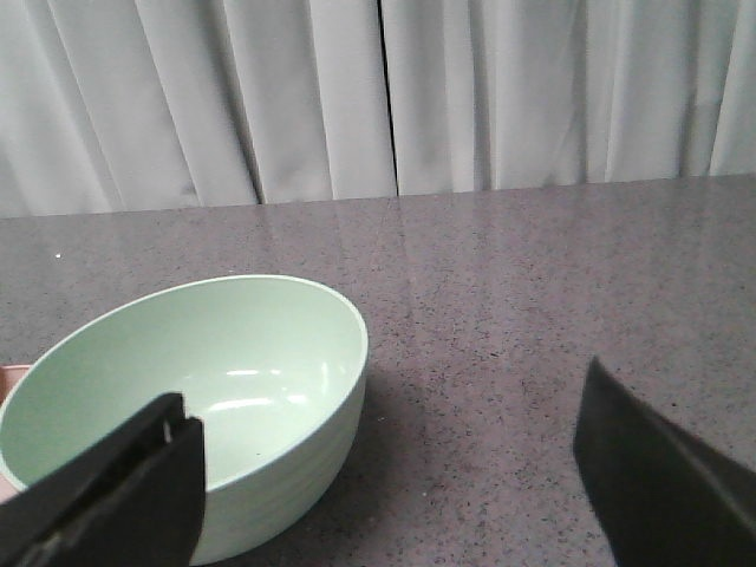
fingertips to the bowl @ (264, 353) along approach axis:
27 centimeters
the bowl @ (264, 353) left-right offset:
Left by 8 centimeters
